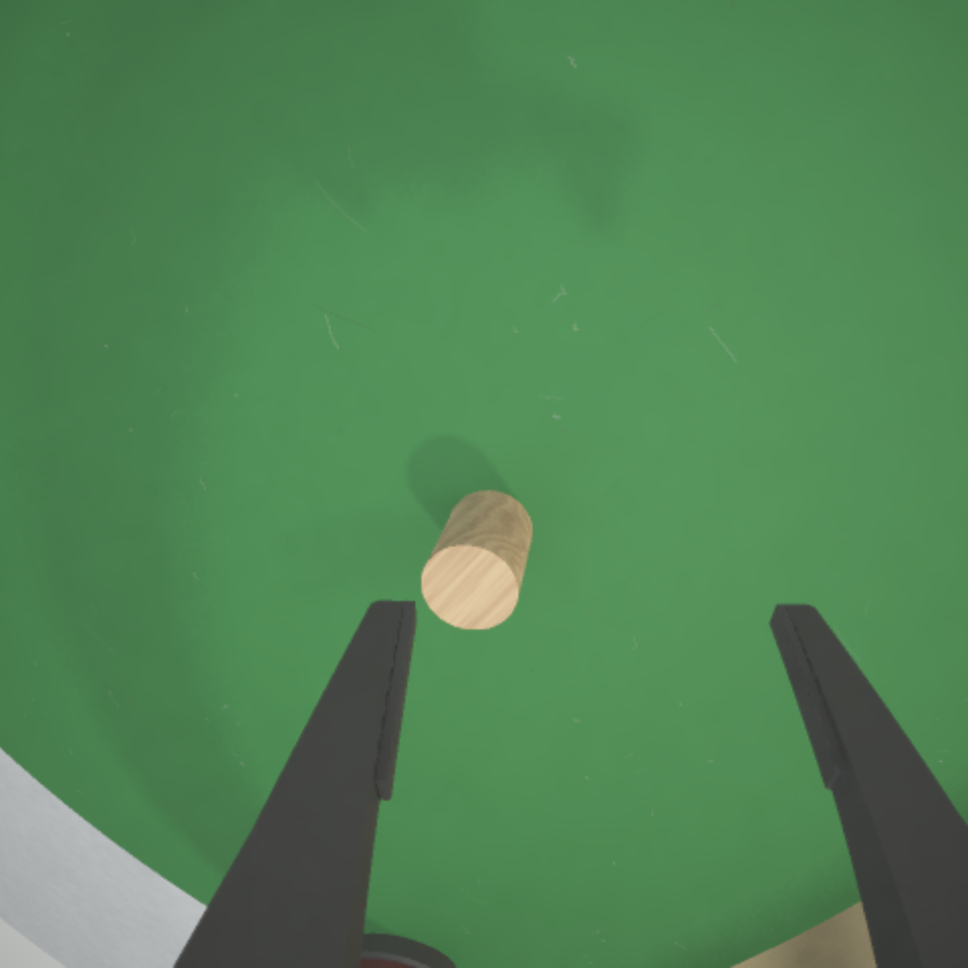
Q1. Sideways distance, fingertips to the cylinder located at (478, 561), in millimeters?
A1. Left 29 mm.

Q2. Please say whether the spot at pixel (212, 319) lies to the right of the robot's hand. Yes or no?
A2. No.

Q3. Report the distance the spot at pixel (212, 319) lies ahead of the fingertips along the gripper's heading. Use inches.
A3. 6.3 in.

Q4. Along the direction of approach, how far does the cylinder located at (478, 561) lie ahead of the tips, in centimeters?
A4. 8.5 cm.

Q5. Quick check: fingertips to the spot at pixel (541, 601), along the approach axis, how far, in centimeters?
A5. 12.0 cm.

